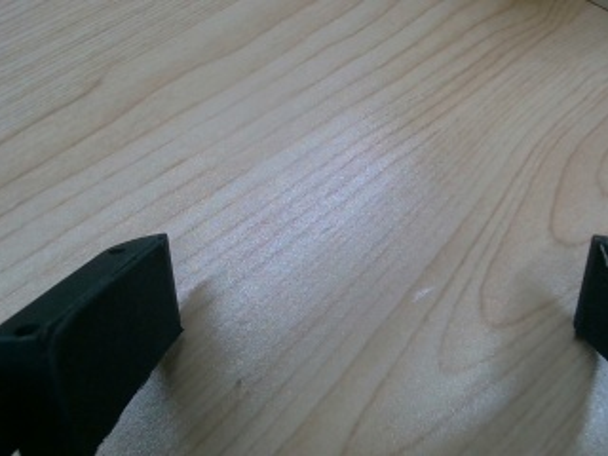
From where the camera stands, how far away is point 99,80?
134mm

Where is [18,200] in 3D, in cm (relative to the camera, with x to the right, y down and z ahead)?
(-7.6, -0.7, 11.6)

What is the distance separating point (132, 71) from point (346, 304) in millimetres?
101

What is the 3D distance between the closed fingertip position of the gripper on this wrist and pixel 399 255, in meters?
0.013

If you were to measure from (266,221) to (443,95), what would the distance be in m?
0.066

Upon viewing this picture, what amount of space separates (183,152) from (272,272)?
1.77 inches

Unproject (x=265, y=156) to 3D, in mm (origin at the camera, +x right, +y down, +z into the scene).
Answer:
(-11, -20, 117)

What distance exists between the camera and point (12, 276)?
106mm

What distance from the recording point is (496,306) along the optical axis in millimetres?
94

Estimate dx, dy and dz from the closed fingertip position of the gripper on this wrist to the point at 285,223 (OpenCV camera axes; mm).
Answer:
(-23, -9, -5)

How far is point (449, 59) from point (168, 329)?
11.4 centimetres

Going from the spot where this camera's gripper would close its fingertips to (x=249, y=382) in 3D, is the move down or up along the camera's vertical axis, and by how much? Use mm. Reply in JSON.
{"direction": "down", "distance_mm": 26}

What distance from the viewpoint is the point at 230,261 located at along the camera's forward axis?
0.340ft

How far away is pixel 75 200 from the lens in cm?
11.5

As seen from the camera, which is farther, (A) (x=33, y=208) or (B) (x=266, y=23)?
(B) (x=266, y=23)

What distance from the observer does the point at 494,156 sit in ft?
0.368

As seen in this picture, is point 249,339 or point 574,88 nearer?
point 249,339

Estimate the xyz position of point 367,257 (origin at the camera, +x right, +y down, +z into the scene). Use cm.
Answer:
(1.6, 0.7, 10.2)

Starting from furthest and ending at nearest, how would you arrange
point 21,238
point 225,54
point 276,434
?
point 225,54 → point 21,238 → point 276,434

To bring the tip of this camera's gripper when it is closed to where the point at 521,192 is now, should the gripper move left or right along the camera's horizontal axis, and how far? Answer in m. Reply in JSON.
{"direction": "right", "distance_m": 0.040}

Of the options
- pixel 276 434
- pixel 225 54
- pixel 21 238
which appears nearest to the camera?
pixel 276 434

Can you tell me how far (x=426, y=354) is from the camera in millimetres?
91

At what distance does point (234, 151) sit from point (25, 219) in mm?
57

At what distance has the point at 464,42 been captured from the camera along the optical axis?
13.2cm

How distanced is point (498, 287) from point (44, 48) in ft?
0.518

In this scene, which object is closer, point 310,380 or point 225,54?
point 310,380

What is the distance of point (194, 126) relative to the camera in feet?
0.404
